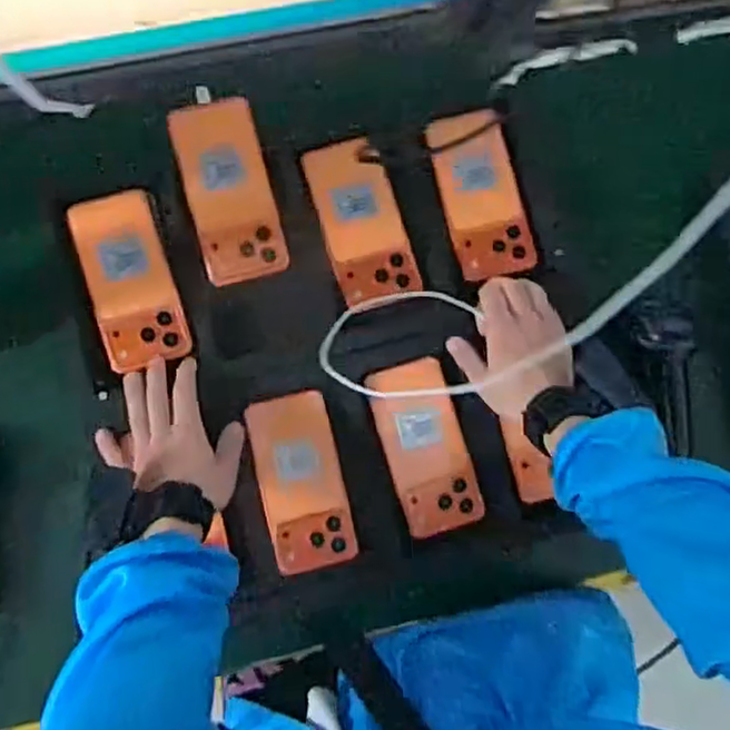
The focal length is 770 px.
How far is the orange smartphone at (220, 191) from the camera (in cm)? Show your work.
Edges: (204, 103), (251, 279)
Real span across the line of sight ≈ 17.2 cm
Span in the image = √((251 − 204)² + (279 − 103)²) = 182 px
Distance from the camera = focal length × real span / span in the image = 770 × 17.2 / 182 = 72.8 cm
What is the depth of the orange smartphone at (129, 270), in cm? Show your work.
Edges: (97, 198), (147, 364)
Real span across the line of sight ≈ 16.4 cm
Span in the image = √((147 − 97)² + (364 − 198)²) = 173 px
Distance from the camera = focal length × real span / span in the image = 770 × 16.4 / 173 = 73.0 cm
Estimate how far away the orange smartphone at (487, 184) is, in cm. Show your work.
Edges: (457, 115), (503, 275)
Real span across the line of sight ≈ 16.3 cm
Span in the image = √((503 − 457)² + (275 − 115)²) = 166 px
Distance from the camera = focal length × real span / span in the image = 770 × 16.3 / 166 = 75.6 cm
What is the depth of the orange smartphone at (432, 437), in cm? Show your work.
Edges: (397, 365), (451, 530)
Real span across the line of sight ≈ 16.8 cm
Span in the image = √((451 − 397)² + (530 − 365)²) = 174 px
Distance from the camera = focal length × real span / span in the image = 770 × 16.8 / 174 = 74.3 cm
